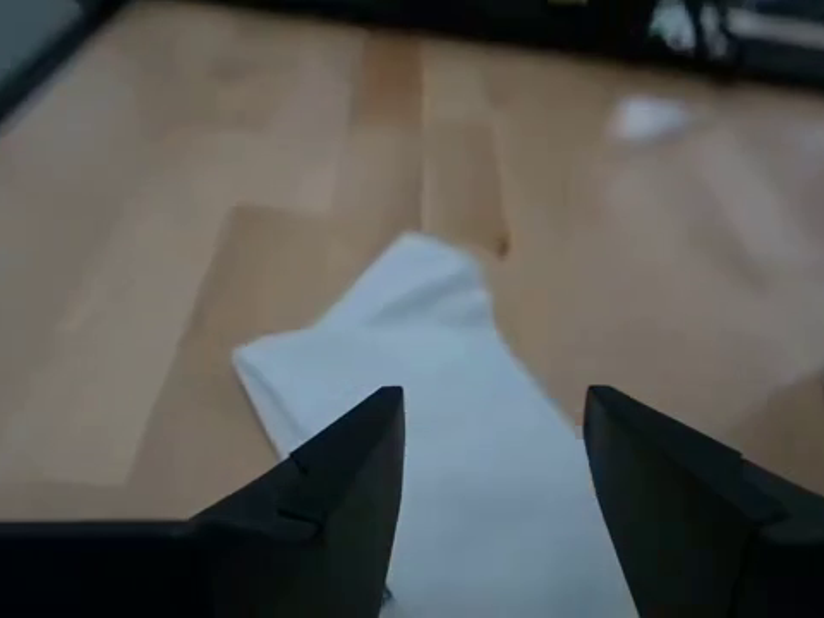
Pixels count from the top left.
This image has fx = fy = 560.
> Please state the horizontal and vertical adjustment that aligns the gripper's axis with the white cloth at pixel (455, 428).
6 millimetres left, 53 millimetres down.
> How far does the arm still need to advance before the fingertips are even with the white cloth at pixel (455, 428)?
75 millimetres.
